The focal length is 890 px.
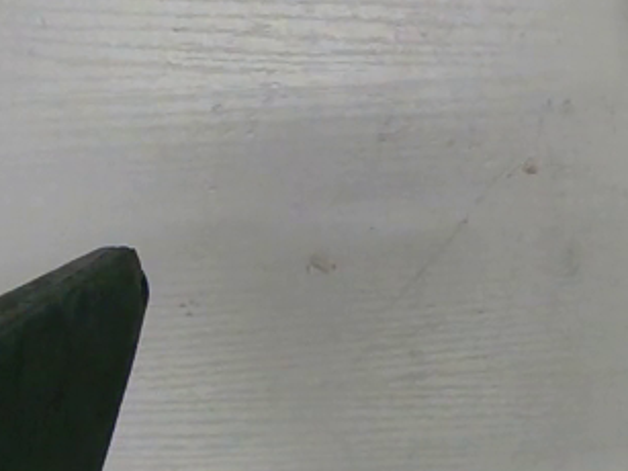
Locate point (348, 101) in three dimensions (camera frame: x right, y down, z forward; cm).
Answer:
(1.1, -4.1, 26.8)

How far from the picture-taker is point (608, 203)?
0.898 feet

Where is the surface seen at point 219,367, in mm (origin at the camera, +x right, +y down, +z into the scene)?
(-27, 40, 280)

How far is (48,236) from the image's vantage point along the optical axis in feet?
0.895

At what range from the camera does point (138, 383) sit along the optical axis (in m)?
0.280

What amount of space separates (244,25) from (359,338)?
0.102 metres

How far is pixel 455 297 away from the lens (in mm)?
277

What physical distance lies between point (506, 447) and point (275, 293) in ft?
0.294

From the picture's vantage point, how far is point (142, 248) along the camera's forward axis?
0.274 meters

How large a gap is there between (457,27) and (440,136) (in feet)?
0.110

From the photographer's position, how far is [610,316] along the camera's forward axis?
0.279m

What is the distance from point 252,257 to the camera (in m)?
0.275

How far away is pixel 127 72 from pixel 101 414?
14.9cm

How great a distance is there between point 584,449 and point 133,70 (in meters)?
0.185

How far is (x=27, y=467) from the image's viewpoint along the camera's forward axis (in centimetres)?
11.6

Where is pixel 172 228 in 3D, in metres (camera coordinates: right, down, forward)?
(-0.041, -0.003, 0.273)

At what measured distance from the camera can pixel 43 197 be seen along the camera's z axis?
0.890 ft

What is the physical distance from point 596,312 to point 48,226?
17.1 cm
